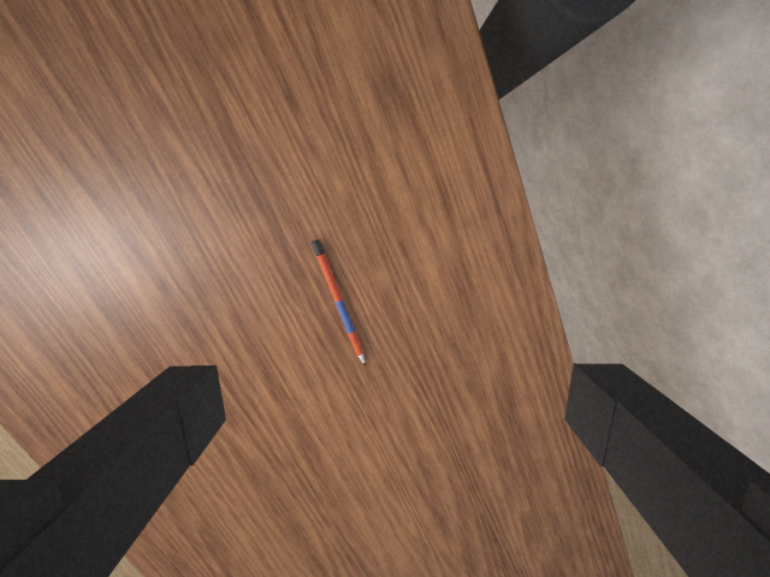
Question: What's the hand-relative offset to pixel <371, 460>?
Answer: Left 2.4 centimetres, down 26.4 centimetres and forward 24.9 centimetres.

Question: How far forward until the jaws are level with the pen?
Answer: 23.5 centimetres.

Question: Estimate how much forward motion is left before the fingertips draw even with pixel <43, 316>.
Answer: 23.7 centimetres.

Question: How far must you still advance to be level with pixel <373, 339>?
Answer: 24.6 centimetres.

Question: does the gripper's pointing line pass within 4 centimetres of pixel <373, 339>
Answer: No.

